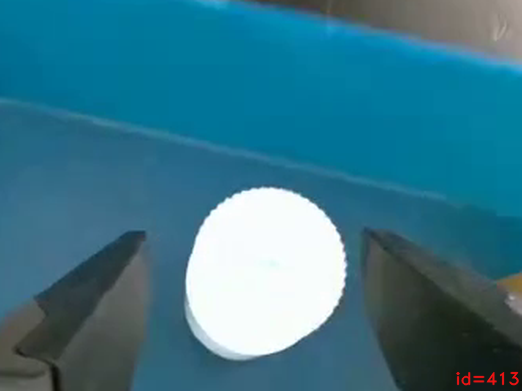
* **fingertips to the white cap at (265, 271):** 15mm.
